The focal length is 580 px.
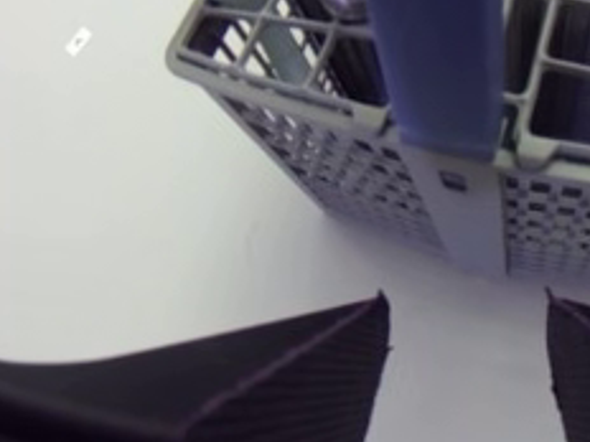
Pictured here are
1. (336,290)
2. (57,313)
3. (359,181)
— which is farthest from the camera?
(57,313)

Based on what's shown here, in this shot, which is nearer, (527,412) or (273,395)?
(273,395)

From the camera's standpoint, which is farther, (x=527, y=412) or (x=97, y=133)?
(x=97, y=133)

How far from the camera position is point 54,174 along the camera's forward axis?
306 mm

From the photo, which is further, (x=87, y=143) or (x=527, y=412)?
(x=87, y=143)

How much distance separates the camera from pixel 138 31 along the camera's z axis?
0.317 metres

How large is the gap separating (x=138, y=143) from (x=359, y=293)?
0.141 metres

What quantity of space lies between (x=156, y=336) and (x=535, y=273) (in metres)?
0.164

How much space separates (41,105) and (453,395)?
11.12 inches

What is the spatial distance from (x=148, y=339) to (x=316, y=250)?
8.9 cm

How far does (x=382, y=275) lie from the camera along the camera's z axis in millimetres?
224

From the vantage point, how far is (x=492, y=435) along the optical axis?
0.192 meters

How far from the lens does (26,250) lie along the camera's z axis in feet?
0.976

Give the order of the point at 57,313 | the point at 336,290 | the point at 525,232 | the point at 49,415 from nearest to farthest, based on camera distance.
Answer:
the point at 49,415, the point at 525,232, the point at 336,290, the point at 57,313

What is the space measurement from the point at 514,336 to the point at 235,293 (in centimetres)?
11.6

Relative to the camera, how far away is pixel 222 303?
0.245 m

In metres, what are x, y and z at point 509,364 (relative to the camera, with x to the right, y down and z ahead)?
(0.076, 0.054, 0.197)

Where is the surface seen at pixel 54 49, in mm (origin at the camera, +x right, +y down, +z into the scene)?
(-163, -102, 342)

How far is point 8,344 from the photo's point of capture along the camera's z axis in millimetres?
284

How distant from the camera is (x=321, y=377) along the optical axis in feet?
0.265

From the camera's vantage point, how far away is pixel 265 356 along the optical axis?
0.072 metres

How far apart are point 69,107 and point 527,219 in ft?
0.881

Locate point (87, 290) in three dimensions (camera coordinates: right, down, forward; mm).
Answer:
(-105, 35, 273)
